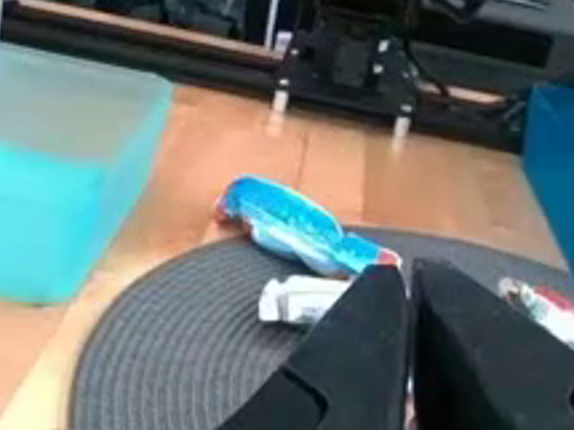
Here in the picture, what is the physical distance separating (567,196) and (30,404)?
39.0cm

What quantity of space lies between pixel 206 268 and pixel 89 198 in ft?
0.321

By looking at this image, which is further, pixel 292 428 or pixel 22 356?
pixel 22 356

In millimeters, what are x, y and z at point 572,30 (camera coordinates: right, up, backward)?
(346, 224, -1028)

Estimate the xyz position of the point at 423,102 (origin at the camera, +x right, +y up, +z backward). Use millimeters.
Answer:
(125, 104, -787)

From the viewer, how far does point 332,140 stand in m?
0.707

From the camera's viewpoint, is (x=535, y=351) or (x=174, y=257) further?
(x=174, y=257)

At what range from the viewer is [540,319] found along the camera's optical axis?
446 mm

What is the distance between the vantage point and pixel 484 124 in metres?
0.768

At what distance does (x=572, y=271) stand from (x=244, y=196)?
22.0cm

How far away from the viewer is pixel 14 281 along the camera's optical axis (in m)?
0.414

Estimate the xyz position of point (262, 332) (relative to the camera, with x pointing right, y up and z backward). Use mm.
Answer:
(-12, -57, -432)

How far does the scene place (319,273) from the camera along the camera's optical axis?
48.5cm

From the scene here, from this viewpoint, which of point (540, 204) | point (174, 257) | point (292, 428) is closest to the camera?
point (292, 428)

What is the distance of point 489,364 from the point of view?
0.075 meters

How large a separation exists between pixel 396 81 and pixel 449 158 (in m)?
0.103

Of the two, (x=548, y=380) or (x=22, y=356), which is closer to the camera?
(x=548, y=380)

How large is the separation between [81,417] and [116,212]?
0.152 m

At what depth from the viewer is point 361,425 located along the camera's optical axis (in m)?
0.065

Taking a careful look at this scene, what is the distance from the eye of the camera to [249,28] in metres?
1.070

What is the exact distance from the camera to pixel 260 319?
44.1cm

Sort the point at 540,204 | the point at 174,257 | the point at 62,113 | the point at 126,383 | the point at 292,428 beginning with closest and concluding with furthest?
the point at 292,428 → the point at 126,383 → the point at 174,257 → the point at 62,113 → the point at 540,204
